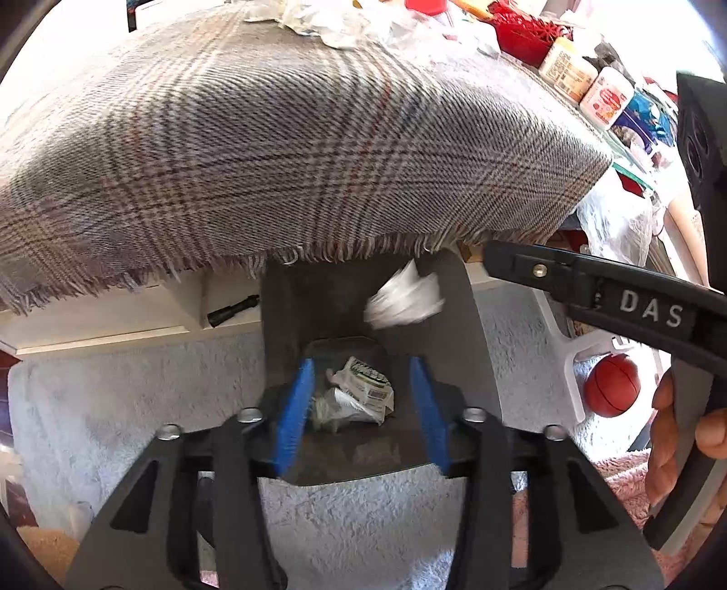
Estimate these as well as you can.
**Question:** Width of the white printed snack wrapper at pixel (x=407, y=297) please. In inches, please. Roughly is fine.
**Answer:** 2 inches

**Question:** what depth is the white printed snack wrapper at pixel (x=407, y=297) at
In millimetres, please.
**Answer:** 242 millimetres

